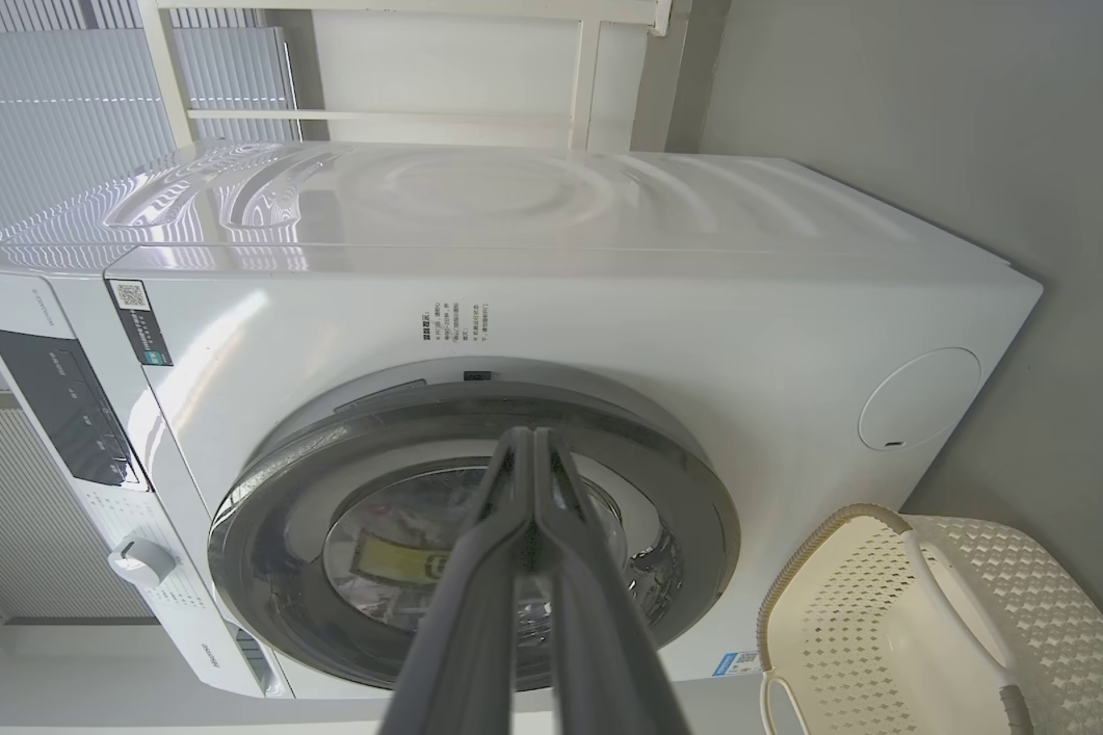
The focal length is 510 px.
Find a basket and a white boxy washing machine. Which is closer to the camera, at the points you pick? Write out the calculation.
Basket: at (885, 624), depth ≈ 53.2 cm
White boxy washing machine: at (280, 322), depth ≈ 33.5 cm
Compare the depths: 33.5 < 53.2
Closer: white boxy washing machine
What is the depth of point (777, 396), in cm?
40.7
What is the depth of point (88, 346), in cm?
32.5
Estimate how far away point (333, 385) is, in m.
0.36
